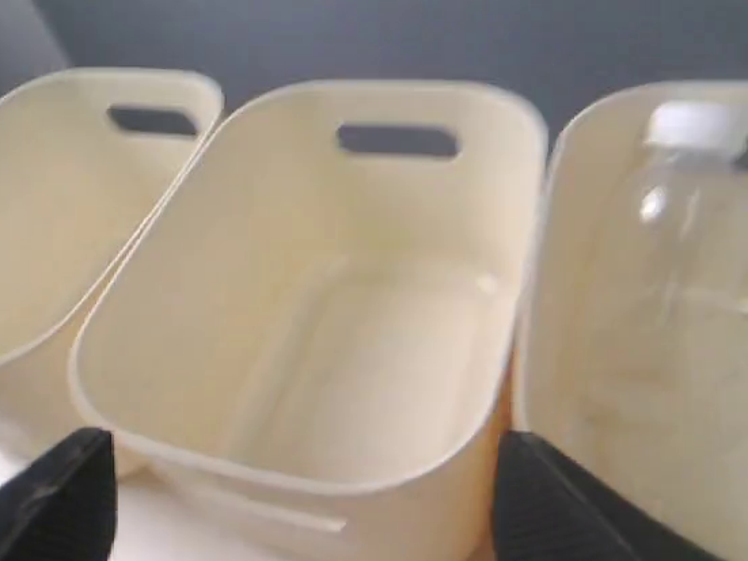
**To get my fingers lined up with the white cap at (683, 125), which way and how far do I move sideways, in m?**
Right: 0.187 meters.

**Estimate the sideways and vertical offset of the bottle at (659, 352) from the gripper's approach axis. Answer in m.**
Right: 0.200 meters; down: 0.090 meters.

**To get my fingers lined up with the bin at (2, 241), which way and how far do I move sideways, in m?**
Left: 0.208 meters.

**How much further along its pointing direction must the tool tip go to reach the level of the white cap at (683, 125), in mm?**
Around 238 millimeters.

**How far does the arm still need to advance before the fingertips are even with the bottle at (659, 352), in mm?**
Around 242 millimeters.

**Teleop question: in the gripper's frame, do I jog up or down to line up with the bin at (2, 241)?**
Down.

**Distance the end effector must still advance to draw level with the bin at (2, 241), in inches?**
Around 13.7 inches.

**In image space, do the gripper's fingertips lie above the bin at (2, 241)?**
No.

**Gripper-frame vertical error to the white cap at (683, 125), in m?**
Up: 0.035 meters.

